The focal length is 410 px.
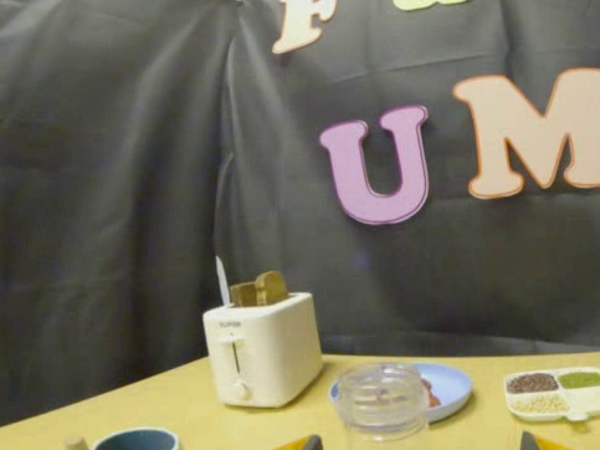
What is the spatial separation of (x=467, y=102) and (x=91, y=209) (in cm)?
89.4

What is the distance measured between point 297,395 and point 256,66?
3.709ft

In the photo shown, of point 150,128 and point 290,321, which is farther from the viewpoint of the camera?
point 150,128

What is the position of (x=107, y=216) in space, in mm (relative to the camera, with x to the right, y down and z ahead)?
(-472, -40, 906)

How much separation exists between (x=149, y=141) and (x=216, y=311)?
67.5cm

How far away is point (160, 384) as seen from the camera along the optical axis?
2.340 ft

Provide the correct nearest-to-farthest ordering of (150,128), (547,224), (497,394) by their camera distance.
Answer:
(497,394)
(547,224)
(150,128)

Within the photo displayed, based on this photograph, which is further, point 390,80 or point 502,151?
point 390,80

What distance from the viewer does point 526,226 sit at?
726 mm

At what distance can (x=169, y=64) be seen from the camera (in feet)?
3.761

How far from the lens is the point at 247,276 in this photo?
1164mm

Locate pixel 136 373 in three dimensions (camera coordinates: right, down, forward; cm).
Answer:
(-41.4, 36.3, 85.1)

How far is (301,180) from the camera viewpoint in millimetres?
1098

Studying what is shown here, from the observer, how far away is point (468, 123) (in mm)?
816

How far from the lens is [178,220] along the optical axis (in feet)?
3.550

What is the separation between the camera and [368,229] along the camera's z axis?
0.968 m

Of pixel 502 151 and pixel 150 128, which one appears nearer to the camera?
pixel 502 151

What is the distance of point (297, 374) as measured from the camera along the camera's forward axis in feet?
1.898

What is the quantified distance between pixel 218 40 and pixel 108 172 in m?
0.702

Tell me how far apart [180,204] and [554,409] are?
3.340 feet

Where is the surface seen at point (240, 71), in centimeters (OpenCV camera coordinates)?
(-23.5, -58.1, 127.3)

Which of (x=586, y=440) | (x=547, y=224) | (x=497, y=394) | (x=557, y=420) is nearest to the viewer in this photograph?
(x=586, y=440)

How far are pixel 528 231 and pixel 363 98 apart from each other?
1.854 feet
